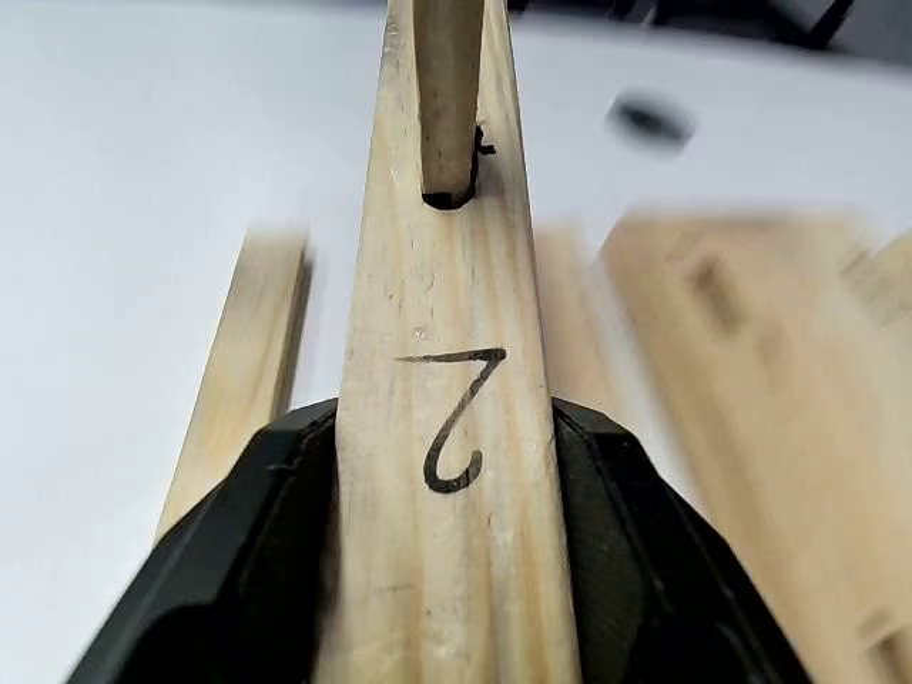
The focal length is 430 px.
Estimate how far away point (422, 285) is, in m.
0.09
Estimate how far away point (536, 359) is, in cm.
8.5
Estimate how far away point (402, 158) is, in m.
0.11
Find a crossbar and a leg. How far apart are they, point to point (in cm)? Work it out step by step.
Crossbar: pixel (445, 87), depth ≈ 7.9 cm
Leg: pixel (442, 428), depth ≈ 7.8 cm
Offset in the image plane ≈ 6.2 cm
Depth offset = 7.9 − 7.8 = 0.1 cm
Distance = √(offset in the image plane² + depth offset²) = √(6.2² + 0.1²) = 6.2 cm
